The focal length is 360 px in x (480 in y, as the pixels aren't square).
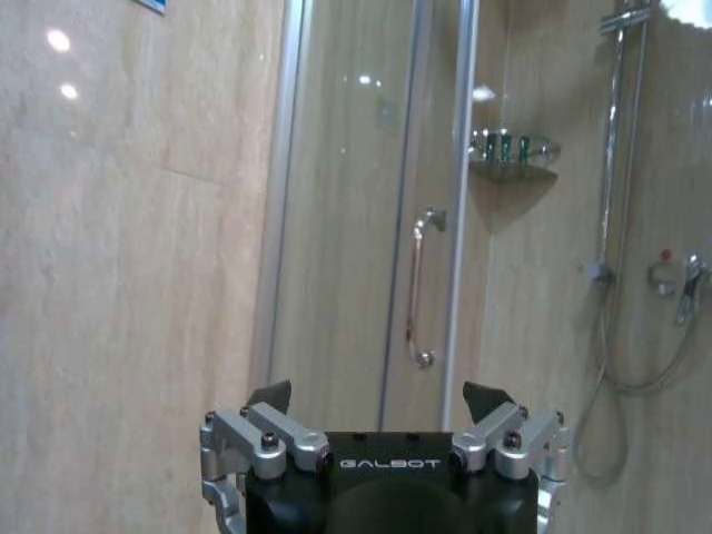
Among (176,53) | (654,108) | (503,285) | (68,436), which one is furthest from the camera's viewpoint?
(503,285)

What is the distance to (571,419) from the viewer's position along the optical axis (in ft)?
3.298

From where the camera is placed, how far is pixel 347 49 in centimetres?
66.3

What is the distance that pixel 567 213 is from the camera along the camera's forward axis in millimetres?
1108

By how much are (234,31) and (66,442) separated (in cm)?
63.6

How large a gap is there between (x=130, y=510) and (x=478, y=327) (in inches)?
42.03

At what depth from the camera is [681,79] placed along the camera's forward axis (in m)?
0.922

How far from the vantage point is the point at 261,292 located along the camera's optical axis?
76.9 cm

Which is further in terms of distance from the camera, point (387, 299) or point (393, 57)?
point (393, 57)

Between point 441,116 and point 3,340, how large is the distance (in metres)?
0.692

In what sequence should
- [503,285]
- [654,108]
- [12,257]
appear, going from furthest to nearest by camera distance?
[503,285]
[654,108]
[12,257]

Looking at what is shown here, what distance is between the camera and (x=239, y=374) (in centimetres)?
75.8

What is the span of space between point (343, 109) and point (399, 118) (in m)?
0.173

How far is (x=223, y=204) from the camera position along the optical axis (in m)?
0.727

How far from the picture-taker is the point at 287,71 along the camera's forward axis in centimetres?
78.3

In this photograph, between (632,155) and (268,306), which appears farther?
(632,155)

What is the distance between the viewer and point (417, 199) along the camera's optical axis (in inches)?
19.24

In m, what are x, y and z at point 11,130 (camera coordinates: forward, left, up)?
(0.540, 0.523, 0.156)

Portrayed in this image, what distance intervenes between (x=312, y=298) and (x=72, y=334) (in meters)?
0.398

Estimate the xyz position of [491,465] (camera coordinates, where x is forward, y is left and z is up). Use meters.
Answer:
(0.127, -0.046, -0.052)

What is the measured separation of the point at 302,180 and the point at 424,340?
0.429m

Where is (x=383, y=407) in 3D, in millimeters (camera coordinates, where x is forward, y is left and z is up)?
(499, -32, -142)

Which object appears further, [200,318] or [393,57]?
[200,318]
